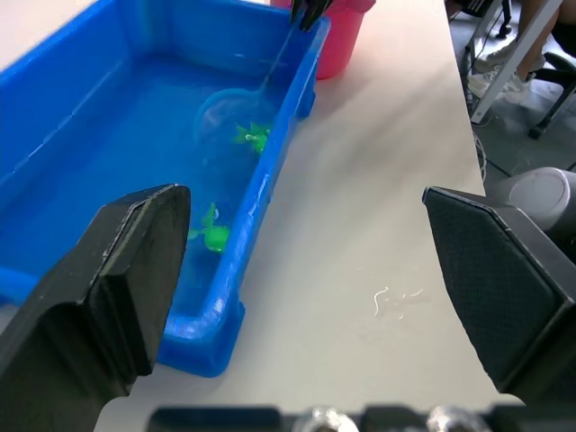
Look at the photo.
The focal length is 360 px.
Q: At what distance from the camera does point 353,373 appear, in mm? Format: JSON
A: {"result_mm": 208}
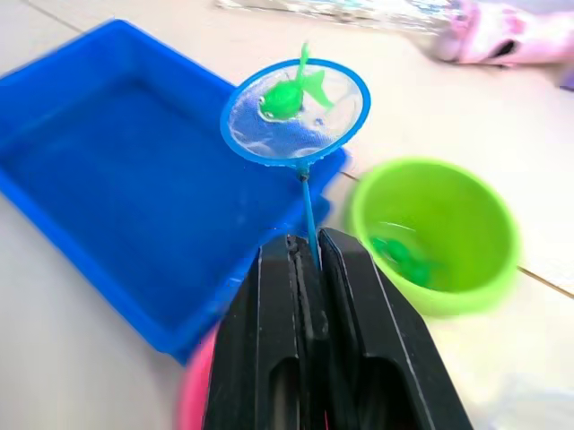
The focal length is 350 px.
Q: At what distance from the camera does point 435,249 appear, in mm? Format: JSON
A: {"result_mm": 284}
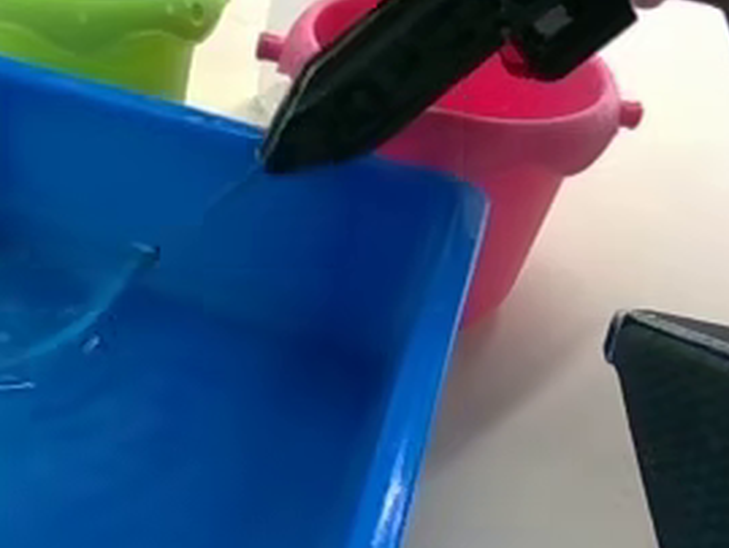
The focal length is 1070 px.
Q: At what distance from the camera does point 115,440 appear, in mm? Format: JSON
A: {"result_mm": 287}
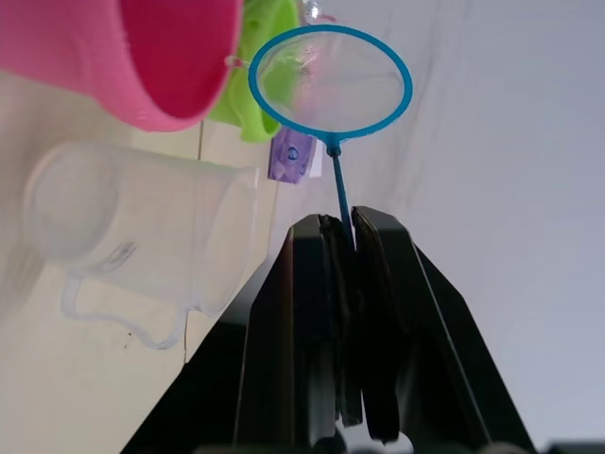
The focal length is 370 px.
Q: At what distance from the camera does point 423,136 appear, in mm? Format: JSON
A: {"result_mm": 661}
